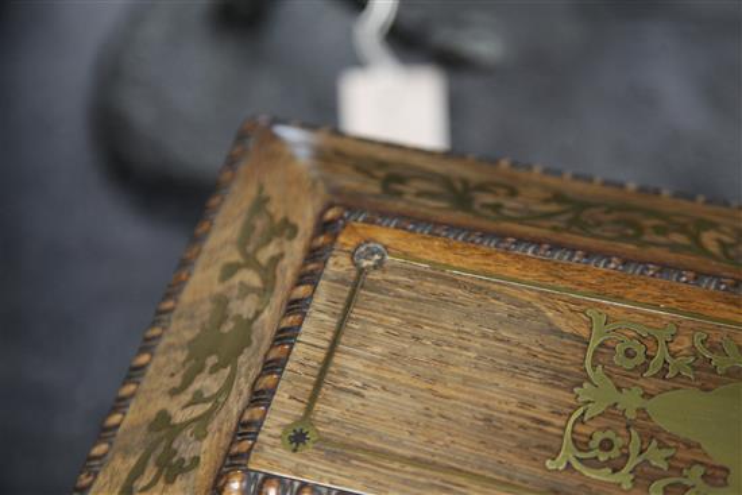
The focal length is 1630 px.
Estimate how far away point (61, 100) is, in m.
0.462
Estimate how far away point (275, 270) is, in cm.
28.0
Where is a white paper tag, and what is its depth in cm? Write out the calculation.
Location: (395, 104)
Endpoints: (337, 92), (447, 115)
Span in the image = sqrt((447 - 337)**2 + (115 - 92)**2) = 112 px
Actual span ~ 2.8 cm
Distance from the camera = focal length * actual span / span in the image = 1630 * 2.8 / 112 = 40.8 cm
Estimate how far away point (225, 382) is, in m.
0.269
